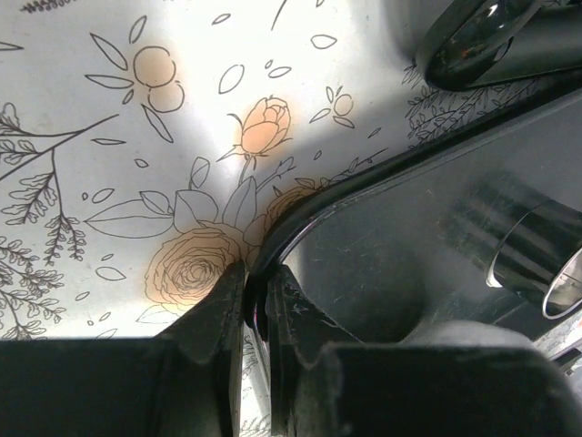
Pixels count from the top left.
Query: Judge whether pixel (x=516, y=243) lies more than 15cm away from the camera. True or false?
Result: true
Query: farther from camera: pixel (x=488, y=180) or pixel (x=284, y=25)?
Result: Pixel (x=488, y=180) sits farther back.
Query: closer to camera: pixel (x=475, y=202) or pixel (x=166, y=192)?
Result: Pixel (x=166, y=192) is nearer.
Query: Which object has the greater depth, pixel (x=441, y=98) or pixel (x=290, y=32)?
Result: That's pixel (x=441, y=98).
